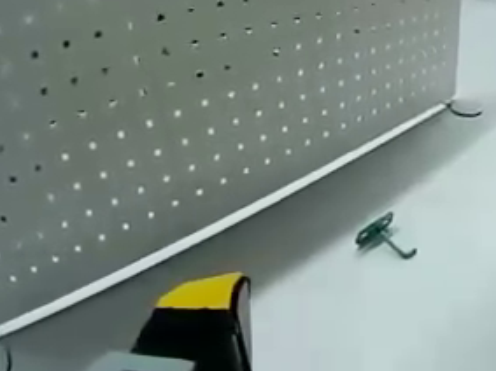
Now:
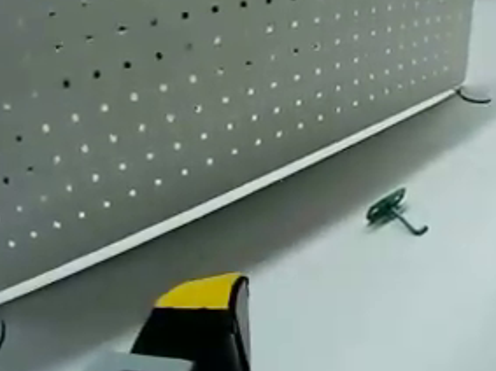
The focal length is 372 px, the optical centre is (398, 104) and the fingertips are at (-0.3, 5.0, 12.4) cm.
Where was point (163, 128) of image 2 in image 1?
[152, 162]
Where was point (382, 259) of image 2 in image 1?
[374, 281]
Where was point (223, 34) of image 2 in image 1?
[210, 64]
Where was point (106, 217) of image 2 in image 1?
[102, 250]
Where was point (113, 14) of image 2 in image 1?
[99, 53]
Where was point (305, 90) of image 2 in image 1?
[291, 116]
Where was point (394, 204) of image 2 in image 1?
[383, 228]
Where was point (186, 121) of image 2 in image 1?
[174, 154]
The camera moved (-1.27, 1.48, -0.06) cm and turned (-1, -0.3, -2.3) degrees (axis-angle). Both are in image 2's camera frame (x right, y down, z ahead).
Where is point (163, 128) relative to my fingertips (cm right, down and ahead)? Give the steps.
Same point in image 1: (152, 162)
Lens distortion: too large to triangulate
Depth ≈ 25.2 cm
Right of the camera ≈ -18.6 cm
Down from the camera ≈ 1.9 cm
From the fingertips = (right, down, depth) - fingertips = (-18.6, 1.9, 25.2) - (-0.3, 5.0, 12.4) = (-18.3, -3.1, 12.8) cm
Between the fingers? no
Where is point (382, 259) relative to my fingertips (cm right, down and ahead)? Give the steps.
Same point in image 1: (374, 281)
Lens distortion: too large to triangulate
Depth ≈ 27.6 cm
Right of the camera ≈ -1.2 cm
Down from the camera ≈ 12.3 cm
From the fingertips = (right, down, depth) - fingertips = (-1.2, 12.3, 27.6) - (-0.3, 5.0, 12.4) = (-0.9, 7.3, 15.2) cm
Between the fingers? no
